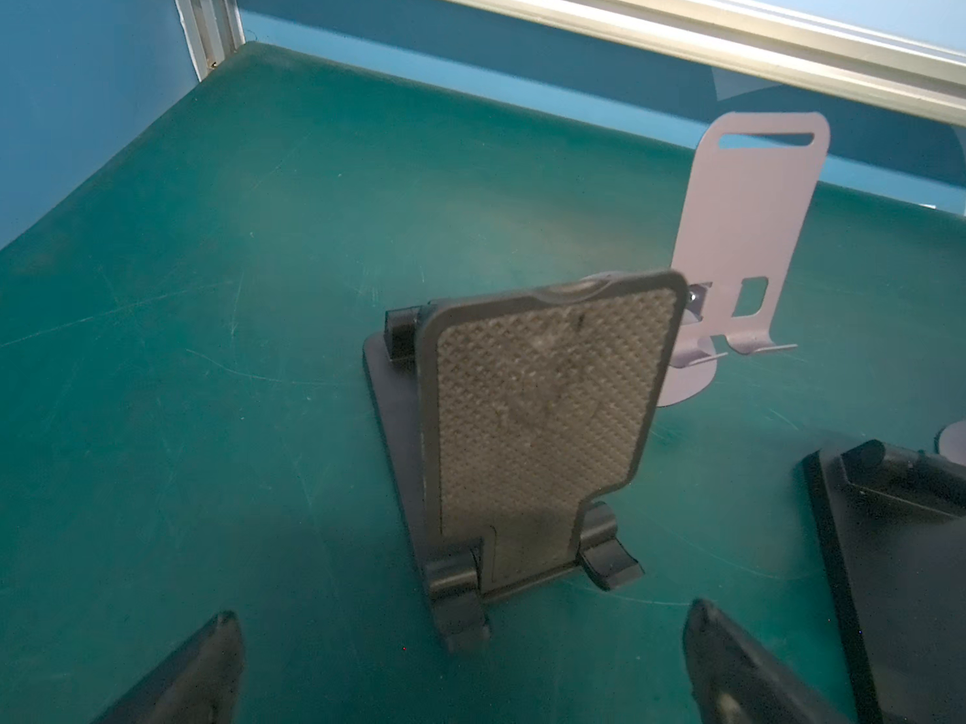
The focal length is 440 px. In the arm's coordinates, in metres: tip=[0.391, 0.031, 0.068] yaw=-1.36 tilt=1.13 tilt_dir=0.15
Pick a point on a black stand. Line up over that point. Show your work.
Black stand: at (535, 429)
Where the gripper would land: (430, 664)
Error right in the picture ~ 0.019 m
Error up in the picture ~ 0.040 m
Picture right, in the arm's axes = (cos(yaw), sin(yaw)) = (cos(-1.36), sin(-1.36)) = (0.209, -0.978)
Picture up, in the arm's axes = (-sin(yaw), cos(yaw)) = (0.978, 0.209)
Move = error right * picture right + error up * picture up = 0.019 * (0.209, -0.978) + 0.040 * (0.978, 0.209) = (0.043, -0.010) m
Target = tip + move = (0.391, 0.031) + (0.043, -0.010) = (0.434, 0.021) m
Length of the move = sqrt(0.043**2 + (-0.010)**2) = 0.044 m
Lined up to begin with (within 0.02 m)? 0.044 >= 0.02, so no
